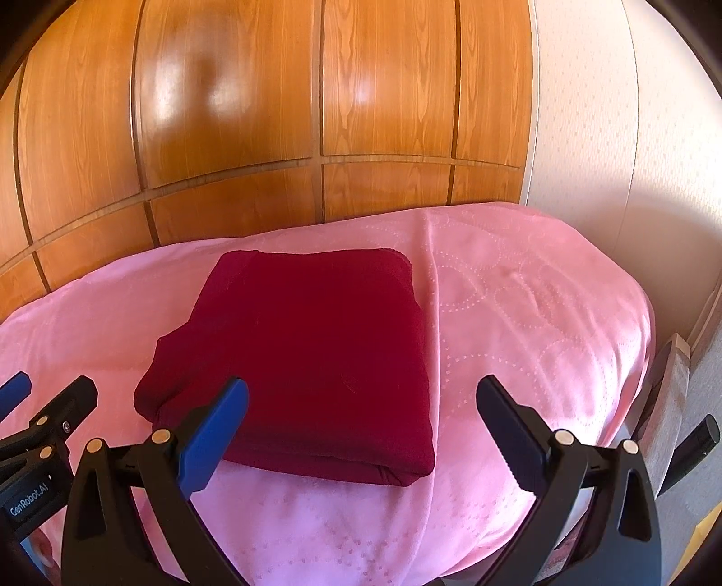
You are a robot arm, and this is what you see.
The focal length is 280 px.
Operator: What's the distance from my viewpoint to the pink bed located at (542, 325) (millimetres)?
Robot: 250
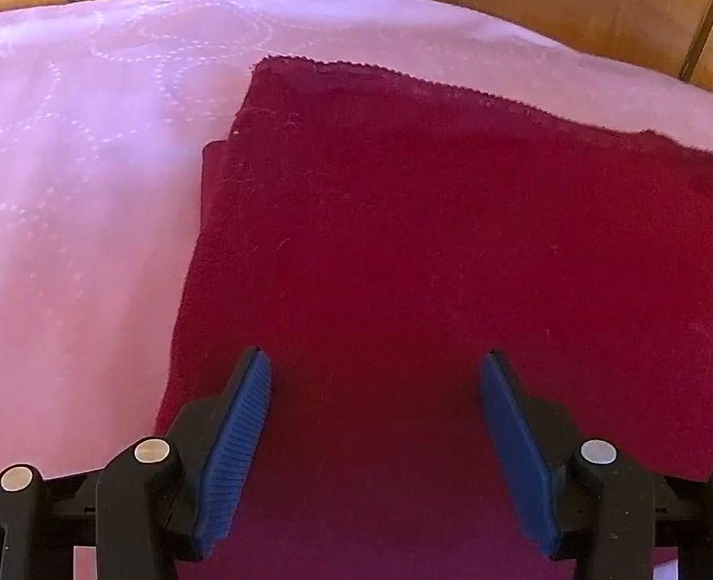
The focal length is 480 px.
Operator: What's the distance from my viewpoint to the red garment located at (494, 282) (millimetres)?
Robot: 167
